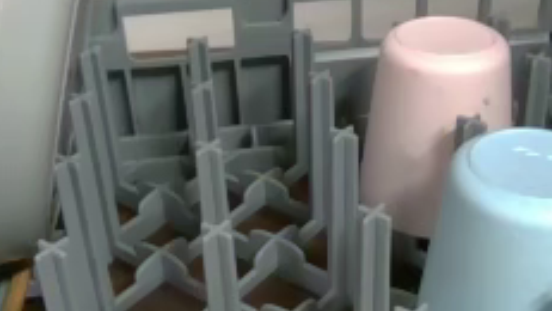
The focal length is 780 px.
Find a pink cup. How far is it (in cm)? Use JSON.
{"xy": [448, 58], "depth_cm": 33.0}
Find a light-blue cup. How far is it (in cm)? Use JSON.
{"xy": [531, 206], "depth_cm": 23.6}
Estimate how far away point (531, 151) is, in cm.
26.2
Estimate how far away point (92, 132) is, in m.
0.349
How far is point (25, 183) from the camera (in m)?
0.269
